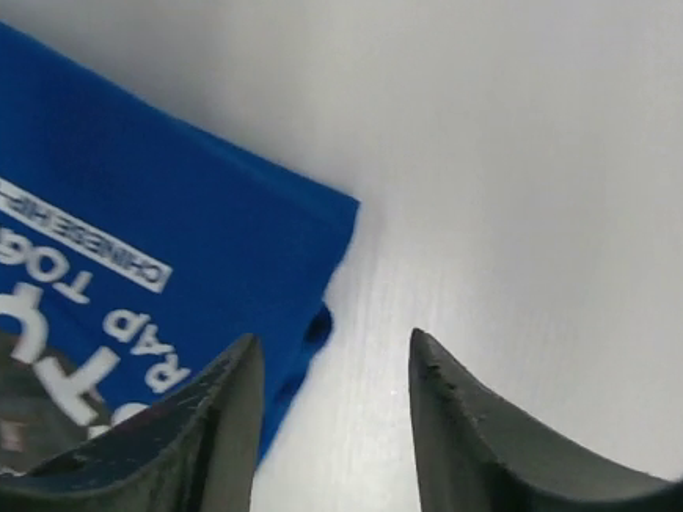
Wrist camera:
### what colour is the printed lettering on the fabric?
The lettering is white.

### I need the actual distance from the blue shirt at (41, 242) to the spot at (273, 374), not the on-screen one. A rough figure will do.
It comes to 0.10 m.

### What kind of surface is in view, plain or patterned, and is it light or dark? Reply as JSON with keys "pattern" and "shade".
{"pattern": "plain", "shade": "light"}

### Checking: how far is the spot at (446, 261) from the spot at (540, 113)? A rough figure will do.
Roughly 0.08 m in a straight line.

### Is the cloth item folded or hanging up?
It's folded and lying flat.

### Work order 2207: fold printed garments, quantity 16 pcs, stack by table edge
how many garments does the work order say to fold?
16 pcs

### Seen from the camera, which is farther off, the spot at (252, 410) or the spot at (446, 261)?
The spot at (446, 261) is more distant.

